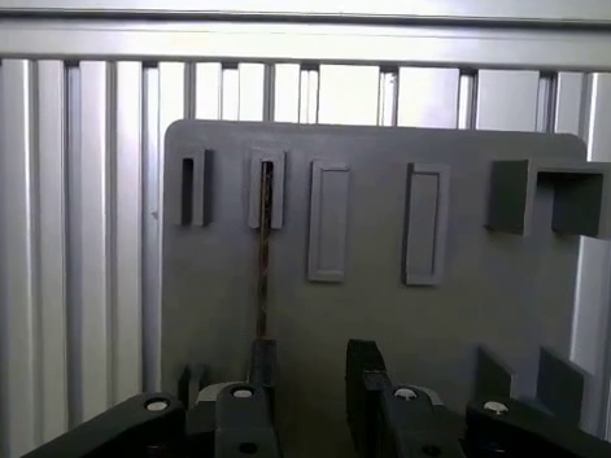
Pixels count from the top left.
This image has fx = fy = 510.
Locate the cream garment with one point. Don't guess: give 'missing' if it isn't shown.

missing

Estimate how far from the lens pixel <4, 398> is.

About 264 mm

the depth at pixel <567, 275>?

About 265 mm

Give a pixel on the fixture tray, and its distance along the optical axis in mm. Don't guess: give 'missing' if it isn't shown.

<453, 318>, 262 mm

